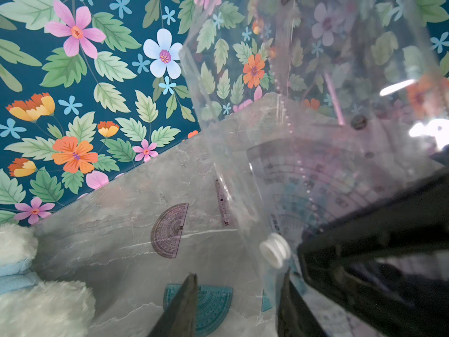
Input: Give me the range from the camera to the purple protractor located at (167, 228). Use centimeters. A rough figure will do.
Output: 35 cm
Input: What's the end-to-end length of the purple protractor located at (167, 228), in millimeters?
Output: 87 mm
